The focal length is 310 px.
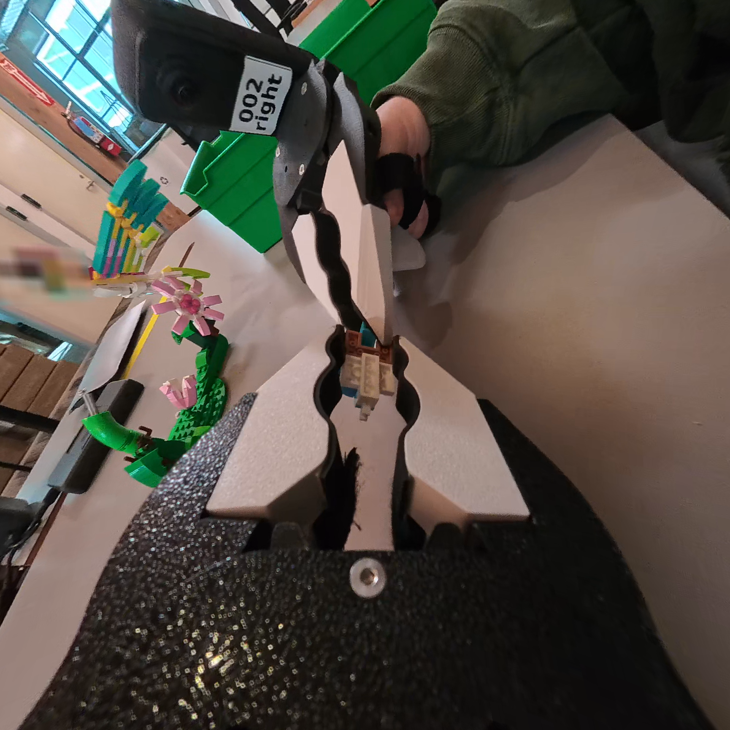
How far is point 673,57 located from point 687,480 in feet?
0.815

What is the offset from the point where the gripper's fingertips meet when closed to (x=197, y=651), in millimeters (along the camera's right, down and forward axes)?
(-23, 55, -110)

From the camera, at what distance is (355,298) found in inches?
5.74

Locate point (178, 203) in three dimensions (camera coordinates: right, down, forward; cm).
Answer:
(-241.4, -209.3, 397.2)

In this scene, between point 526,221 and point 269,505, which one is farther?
point 526,221

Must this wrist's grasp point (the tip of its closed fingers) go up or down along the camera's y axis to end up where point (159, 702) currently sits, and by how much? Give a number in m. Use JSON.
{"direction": "down", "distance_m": 0.057}

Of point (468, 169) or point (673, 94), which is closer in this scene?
point (673, 94)

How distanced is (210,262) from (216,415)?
0.334 m

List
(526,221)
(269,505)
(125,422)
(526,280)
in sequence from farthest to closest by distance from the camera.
1. (125,422)
2. (526,221)
3. (526,280)
4. (269,505)

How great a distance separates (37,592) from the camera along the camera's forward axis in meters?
0.279

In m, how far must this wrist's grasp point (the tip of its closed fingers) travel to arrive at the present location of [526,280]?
0.100

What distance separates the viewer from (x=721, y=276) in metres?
0.127

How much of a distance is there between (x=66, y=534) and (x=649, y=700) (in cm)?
44.4

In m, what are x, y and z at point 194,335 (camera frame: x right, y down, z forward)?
(-0.165, -0.028, 0.296)

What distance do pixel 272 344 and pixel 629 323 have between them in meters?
0.249

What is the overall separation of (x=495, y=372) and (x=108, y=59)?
6462 millimetres

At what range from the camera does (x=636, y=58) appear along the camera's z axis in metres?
0.200

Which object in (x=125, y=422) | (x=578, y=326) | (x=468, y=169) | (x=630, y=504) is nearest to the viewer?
(x=630, y=504)

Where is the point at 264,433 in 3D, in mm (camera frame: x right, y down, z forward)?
(-26, 18, 81)

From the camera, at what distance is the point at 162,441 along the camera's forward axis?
241 millimetres

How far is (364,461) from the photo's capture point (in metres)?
0.172

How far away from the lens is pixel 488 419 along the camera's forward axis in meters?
0.086

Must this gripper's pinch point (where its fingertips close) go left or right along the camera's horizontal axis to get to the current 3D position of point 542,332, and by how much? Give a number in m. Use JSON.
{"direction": "right", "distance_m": 0.089}

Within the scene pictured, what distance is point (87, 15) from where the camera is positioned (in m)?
3.755

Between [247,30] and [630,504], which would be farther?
[247,30]

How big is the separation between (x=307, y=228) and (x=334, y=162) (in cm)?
3.9

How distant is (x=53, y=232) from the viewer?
3.370 metres
